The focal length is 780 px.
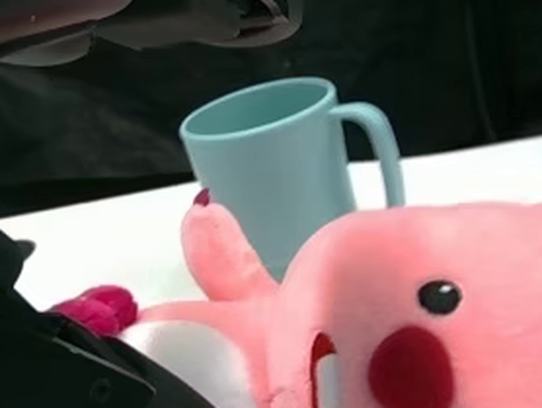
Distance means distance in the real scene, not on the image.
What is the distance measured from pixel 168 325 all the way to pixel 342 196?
0.187 meters

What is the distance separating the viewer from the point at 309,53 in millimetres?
944

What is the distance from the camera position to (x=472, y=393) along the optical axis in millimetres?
169

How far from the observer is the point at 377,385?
0.576ft

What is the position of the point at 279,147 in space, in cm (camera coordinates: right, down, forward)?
(0.3, -2.5, 34.4)

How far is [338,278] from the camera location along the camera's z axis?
18.5 cm

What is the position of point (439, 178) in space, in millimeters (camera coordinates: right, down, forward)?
(100, -15, 488)

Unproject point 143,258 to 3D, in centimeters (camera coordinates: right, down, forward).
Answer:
(-8.0, 3.4, 47.9)

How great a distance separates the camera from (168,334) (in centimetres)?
19.5

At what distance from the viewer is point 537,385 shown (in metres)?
0.167

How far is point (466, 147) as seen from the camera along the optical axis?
91.7 centimetres

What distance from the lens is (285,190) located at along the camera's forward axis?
35.3 cm

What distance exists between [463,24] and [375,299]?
0.753m

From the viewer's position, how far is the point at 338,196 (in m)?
0.371
